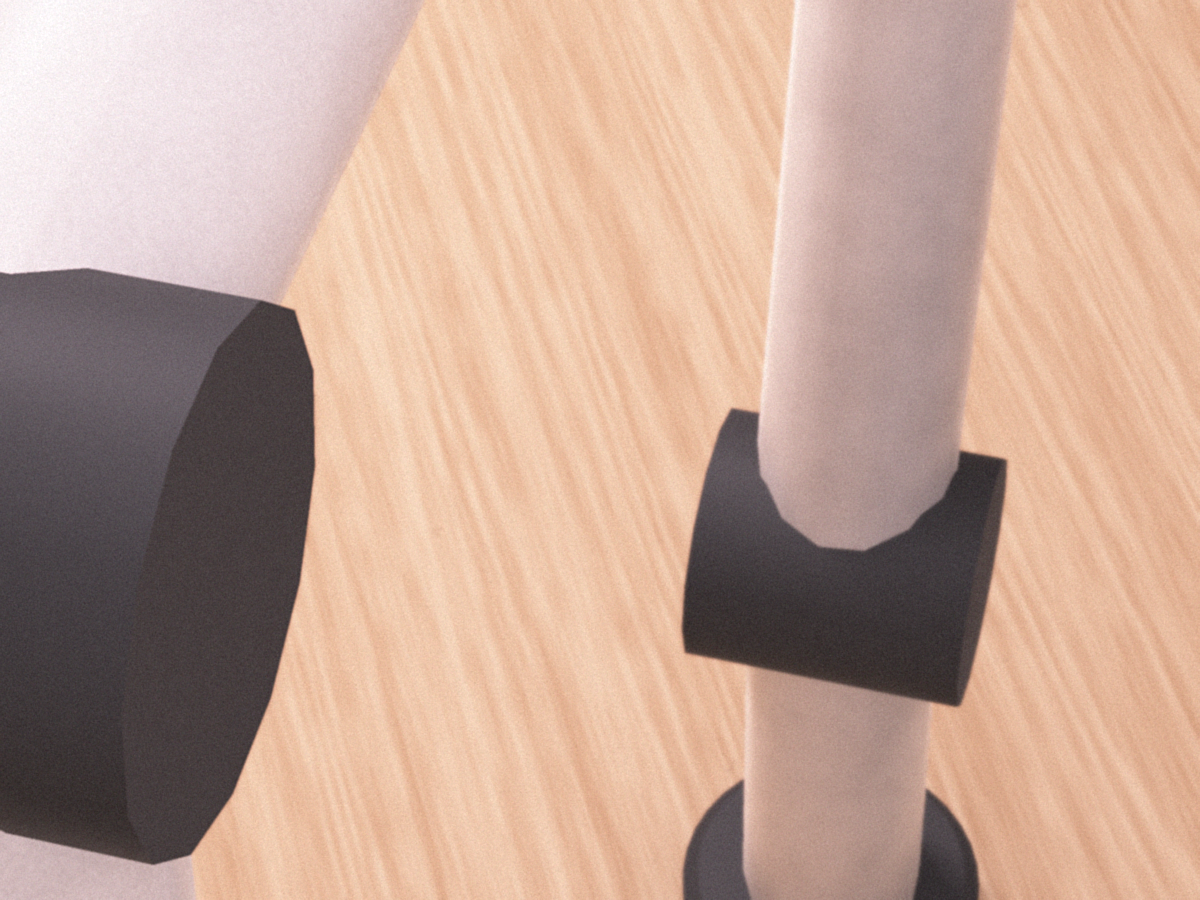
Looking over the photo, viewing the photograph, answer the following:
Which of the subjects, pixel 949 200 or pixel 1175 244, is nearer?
pixel 949 200

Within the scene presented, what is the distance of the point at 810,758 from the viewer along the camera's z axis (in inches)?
33.35

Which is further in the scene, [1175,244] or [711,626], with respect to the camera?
[1175,244]

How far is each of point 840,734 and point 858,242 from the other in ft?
0.470

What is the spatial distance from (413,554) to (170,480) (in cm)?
69.8

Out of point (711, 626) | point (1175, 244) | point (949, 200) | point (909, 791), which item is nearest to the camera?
point (949, 200)

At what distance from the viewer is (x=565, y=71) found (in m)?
1.159

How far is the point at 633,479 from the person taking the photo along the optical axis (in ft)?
3.450

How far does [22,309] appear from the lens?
1.145 ft

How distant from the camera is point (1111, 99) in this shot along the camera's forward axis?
3.758ft

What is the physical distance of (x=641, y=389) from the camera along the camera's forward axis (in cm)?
107.3

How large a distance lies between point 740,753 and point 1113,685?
0.107 metres

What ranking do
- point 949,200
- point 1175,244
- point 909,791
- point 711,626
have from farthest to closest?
point 1175,244, point 909,791, point 711,626, point 949,200

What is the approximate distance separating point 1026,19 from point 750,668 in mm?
389

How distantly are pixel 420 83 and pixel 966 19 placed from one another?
46.2 cm

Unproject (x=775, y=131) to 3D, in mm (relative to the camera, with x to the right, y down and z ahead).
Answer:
(56, -101, 1140)

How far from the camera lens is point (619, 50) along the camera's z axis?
116.5 cm

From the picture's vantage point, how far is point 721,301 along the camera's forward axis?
3.592 feet

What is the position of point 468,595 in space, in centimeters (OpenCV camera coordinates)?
(-3.8, 4.2, 102.6)

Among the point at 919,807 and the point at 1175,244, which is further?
the point at 1175,244

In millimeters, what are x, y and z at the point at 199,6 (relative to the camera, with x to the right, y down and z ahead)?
(-42, -46, 374)

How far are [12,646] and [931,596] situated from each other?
18.45 inches

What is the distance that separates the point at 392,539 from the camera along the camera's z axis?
1039mm
